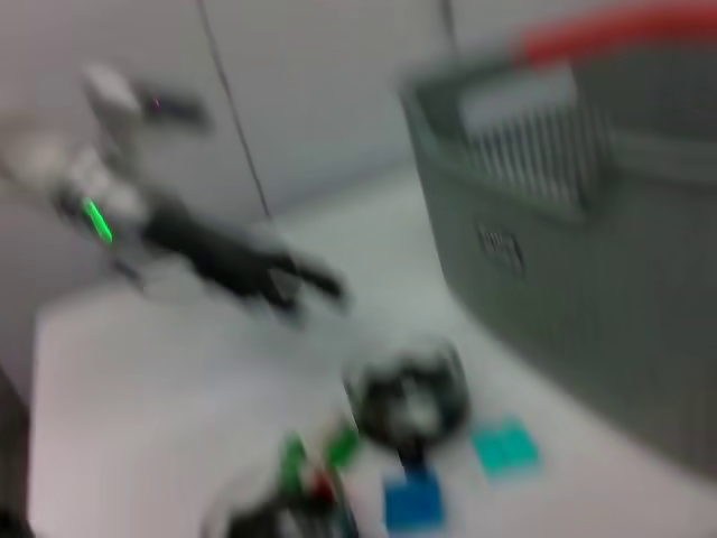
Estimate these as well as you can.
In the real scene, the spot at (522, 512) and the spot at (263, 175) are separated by 0.633 meters, point to point.
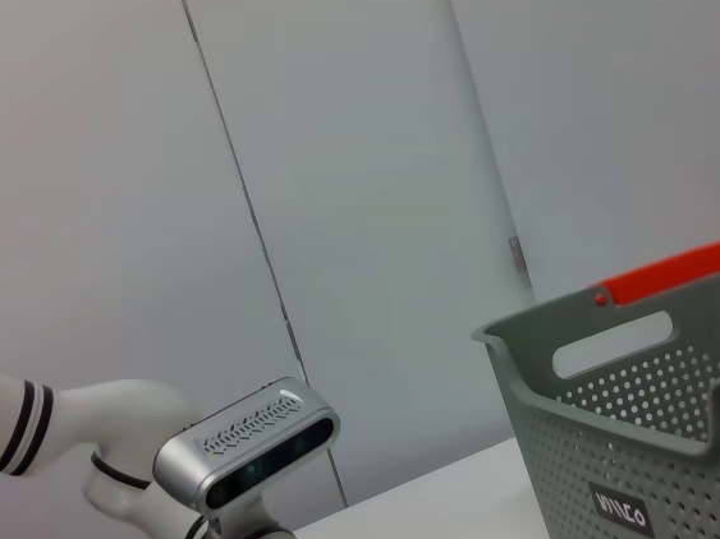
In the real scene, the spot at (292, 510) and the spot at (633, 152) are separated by 0.553 meters, point to point.
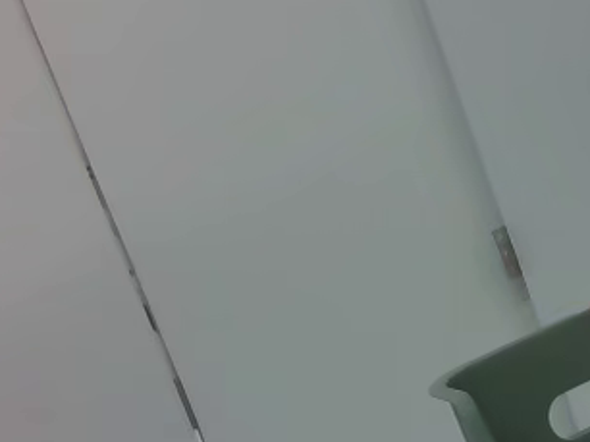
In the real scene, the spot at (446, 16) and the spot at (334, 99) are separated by 0.112 meters, point to point.
